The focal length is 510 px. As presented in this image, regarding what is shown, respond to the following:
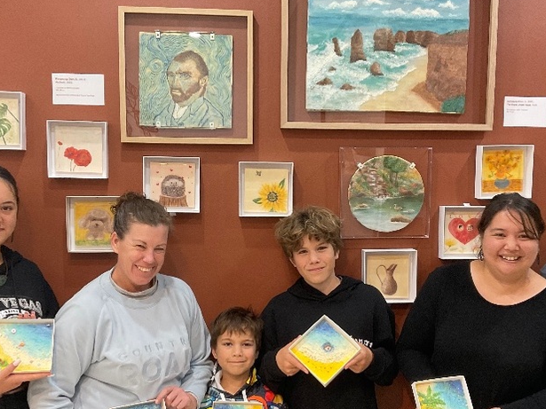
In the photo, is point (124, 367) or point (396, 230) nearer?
point (124, 367)

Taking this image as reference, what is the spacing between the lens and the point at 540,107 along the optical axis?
101 inches

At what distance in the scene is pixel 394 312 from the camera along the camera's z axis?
101 inches

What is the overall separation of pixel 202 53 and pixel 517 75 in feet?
5.17

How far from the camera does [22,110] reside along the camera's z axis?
2400 millimetres

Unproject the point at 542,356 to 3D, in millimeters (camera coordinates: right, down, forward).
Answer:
(1039, 587, 1908)

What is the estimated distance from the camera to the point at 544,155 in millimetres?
2572

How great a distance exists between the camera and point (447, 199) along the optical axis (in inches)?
101

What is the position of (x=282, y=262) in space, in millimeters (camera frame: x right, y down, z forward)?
(50, 290, 2529)

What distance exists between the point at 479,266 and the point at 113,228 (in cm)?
158

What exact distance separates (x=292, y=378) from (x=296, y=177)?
95 centimetres

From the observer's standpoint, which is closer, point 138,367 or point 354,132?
point 138,367

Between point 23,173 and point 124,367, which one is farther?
point 23,173

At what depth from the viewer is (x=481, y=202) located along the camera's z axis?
8.42 ft

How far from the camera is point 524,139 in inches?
101

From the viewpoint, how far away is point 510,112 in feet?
8.37

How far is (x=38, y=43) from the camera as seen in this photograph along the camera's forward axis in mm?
2427

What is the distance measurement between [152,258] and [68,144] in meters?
0.84

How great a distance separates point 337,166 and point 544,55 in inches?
47.1

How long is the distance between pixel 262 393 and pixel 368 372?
468 millimetres

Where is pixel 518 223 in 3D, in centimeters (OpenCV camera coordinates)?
(94, 7, 191)
